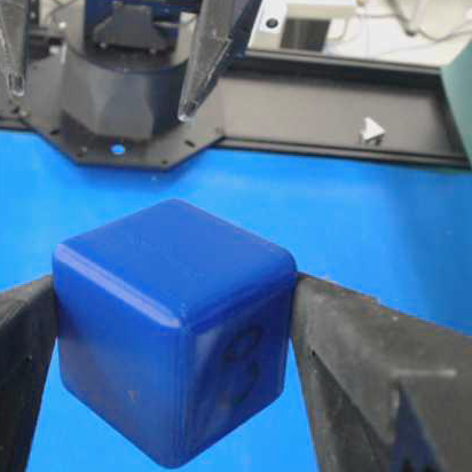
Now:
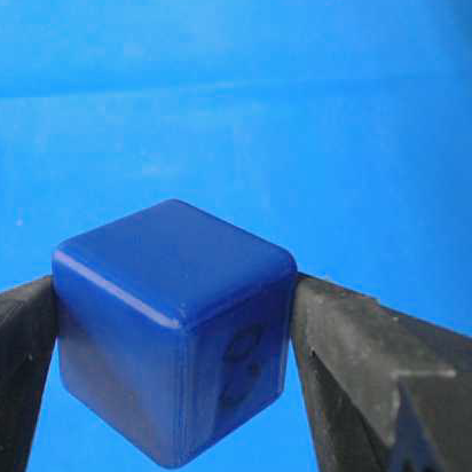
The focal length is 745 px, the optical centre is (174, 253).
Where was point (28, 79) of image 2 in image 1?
hidden
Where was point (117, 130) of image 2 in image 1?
hidden
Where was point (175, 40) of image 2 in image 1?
hidden
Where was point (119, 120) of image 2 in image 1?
hidden
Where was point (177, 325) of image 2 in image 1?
moved
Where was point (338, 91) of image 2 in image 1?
hidden
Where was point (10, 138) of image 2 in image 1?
hidden
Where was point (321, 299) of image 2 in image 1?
on the gripper
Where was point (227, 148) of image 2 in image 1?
hidden
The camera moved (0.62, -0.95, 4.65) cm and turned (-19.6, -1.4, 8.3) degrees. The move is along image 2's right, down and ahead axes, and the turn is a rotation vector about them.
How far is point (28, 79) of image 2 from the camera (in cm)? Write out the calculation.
Match in image 1: hidden, so can't triangulate
Depth by eye ≈ 51.3 cm
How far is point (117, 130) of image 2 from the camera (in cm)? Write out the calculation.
Match in image 1: hidden, so can't triangulate
Depth by eye ≈ 50.2 cm
